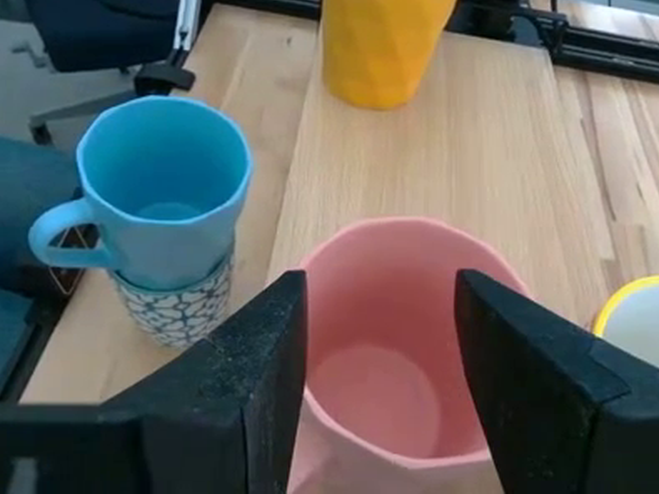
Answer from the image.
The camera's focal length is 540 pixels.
Prompt: Suppose a radar at the camera lens pinged once. Would the echo off the patterned mug at (179, 312) arrive after the echo off the pink mug at (367, 284)?
Response: Yes

Prompt: Does a push to the right in the image carry the pink mug at (367, 284) away from or toward the blue mug at (164, 152)?
Response: Away from

Prompt: Quick one: tapping the patterned mug at (179, 312) to move it nearer the pink mug at (367, 284). left or right side, as seen in the image?
Response: Left

Prompt: Would a gripper entering from the left border of the photo reach the patterned mug at (179, 312) sooner than one entering from the right border?
Response: Yes

Prompt: If the screen darkens row by row starting at the bottom, which of the blue mug at (164, 152) or the patterned mug at (179, 312) goes dark first?
Response: The patterned mug

Prompt: A vertical line starts at the photo's centre and slides sideways. To reach a side edge without ever crossing the blue mug at (164, 152), which way should it slide, left or right?
Response: Right

